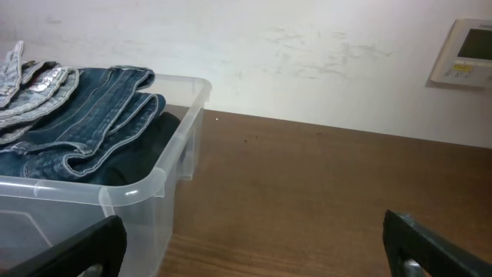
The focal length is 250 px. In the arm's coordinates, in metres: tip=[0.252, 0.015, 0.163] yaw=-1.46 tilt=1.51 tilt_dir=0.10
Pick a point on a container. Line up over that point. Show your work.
Container: pixel (50, 208)
Where the gripper would land: below the image
Error right in the image ≈ -0.136 m
Error up in the image ≈ 0.068 m
Image right, in the arm's axes = (cos(yaw), sin(yaw)) = (cos(-1.46), sin(-1.46)) = (0.111, -0.994)
Image up, in the arm's axes = (-sin(yaw), cos(yaw)) = (0.994, 0.111)
Move = error right × image right + error up × image up = -0.136 × (0.111, -0.994) + 0.068 × (0.994, 0.111) = (0.052, 0.143) m
Target = tip + move = (0.252, 0.015) + (0.052, 0.143) = (0.304, 0.158) m
Distance to move = √(0.052² + 0.143²) = 0.152 m
Lined up before the move (within 0.02 m)? 0.152 ≥ 0.02, so no
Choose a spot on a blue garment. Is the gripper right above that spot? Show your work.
Blue garment: pixel (60, 151)
Where the gripper would land: below the image
Error right in the image ≈ -0.156 m
Error up in the image ≈ 0.117 m
Image right, in the arm's axes = (cos(yaw), sin(yaw)) = (cos(-1.46), sin(-1.46)) = (0.111, -0.994)
Image up, in the arm's axes = (-sin(yaw), cos(yaw)) = (0.994, 0.111)
Move = error right × image right + error up × image up = -0.156 × (0.111, -0.994) + 0.117 × (0.994, 0.111) = (0.099, 0.168) m
Target = tip + move = (0.252, 0.015) + (0.099, 0.168) = (0.351, 0.183) m
Distance to move = √(0.099² + 0.168²) = 0.195 m
Lined up (within 0.02 m)? 0.195 ≥ 0.02, so no
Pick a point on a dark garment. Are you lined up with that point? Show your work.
Dark garment: pixel (128, 165)
Where the gripper would land: below the image
Error right in the image ≈ -0.109 m
Error up in the image ≈ 0.141 m
Image right, in the arm's axes = (cos(yaw), sin(yaw)) = (cos(-1.46), sin(-1.46)) = (0.111, -0.994)
Image up, in the arm's axes = (-sin(yaw), cos(yaw)) = (0.994, 0.111)
Move = error right × image right + error up × image up = -0.109 × (0.111, -0.994) + 0.141 × (0.994, 0.111) = (0.128, 0.124) m
Target = tip + move = (0.252, 0.015) + (0.128, 0.124) = (0.380, 0.139) m
Distance to move = √(0.128² + 0.124²) = 0.178 m
Lined up (within 0.02 m)? 0.178 ≥ 0.02, so no
